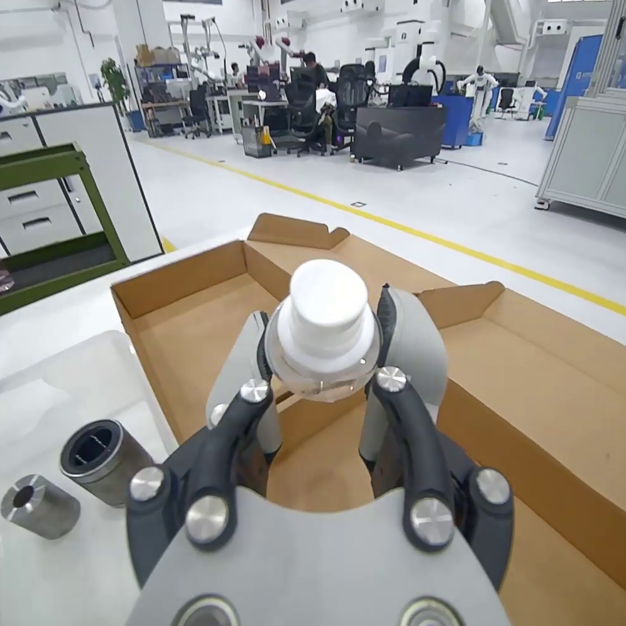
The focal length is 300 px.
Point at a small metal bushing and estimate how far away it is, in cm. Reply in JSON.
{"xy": [39, 503], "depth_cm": 22.2}
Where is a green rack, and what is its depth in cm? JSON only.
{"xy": [36, 176], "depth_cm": 70.9}
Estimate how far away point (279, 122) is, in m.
4.172
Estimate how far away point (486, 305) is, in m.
0.439
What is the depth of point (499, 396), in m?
0.268
